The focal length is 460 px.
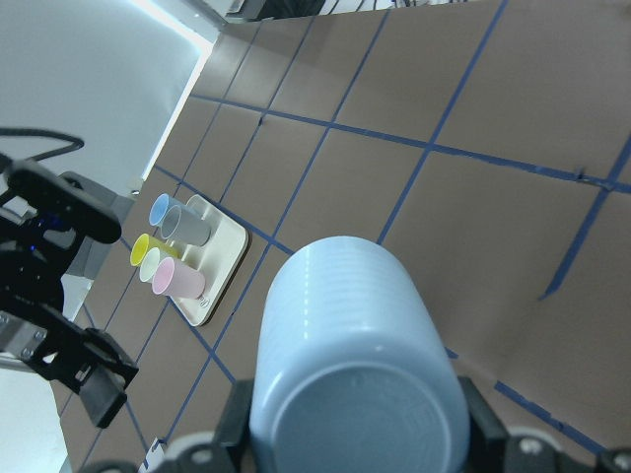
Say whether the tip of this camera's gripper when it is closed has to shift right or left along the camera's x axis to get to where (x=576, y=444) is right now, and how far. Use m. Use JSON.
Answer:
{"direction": "right", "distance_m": 0.224}

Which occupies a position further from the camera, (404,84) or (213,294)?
(213,294)

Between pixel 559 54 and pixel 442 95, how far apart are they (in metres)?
0.16

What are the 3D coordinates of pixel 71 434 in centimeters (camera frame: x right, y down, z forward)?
(-62.5, 50.3, 116.0)

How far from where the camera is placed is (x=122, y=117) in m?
2.10

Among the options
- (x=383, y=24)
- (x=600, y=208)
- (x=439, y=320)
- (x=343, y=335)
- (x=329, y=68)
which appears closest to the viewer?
(x=343, y=335)

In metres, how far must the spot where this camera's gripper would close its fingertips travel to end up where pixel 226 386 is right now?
0.69

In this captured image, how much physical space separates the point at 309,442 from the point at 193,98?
135.5cm

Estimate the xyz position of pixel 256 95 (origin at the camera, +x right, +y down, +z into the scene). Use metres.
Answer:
(-0.143, -0.334, 1.081)

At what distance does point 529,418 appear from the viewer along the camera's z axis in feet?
1.48

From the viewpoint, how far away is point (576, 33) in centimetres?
55.7

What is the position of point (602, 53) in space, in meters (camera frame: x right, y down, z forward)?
(0.328, -0.211, 0.524)

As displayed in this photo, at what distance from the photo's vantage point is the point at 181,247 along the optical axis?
1.07 metres

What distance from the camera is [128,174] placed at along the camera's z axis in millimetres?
2207

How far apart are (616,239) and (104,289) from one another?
127.6 centimetres

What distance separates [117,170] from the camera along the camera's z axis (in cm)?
217.0

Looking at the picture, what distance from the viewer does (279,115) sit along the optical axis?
0.98 meters

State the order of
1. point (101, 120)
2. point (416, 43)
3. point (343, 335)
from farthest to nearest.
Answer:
point (101, 120) → point (416, 43) → point (343, 335)

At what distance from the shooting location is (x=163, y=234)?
0.98 m

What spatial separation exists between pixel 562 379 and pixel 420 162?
341mm

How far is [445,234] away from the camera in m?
0.59

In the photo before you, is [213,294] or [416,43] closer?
[416,43]

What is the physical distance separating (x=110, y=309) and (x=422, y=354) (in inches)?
50.36

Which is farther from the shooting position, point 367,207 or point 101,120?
point 101,120

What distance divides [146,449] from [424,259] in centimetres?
68.3

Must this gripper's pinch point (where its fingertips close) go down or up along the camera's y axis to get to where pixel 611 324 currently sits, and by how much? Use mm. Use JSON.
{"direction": "down", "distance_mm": 25}

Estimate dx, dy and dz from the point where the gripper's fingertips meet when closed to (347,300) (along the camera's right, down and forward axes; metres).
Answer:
(-0.003, -0.038, -0.019)
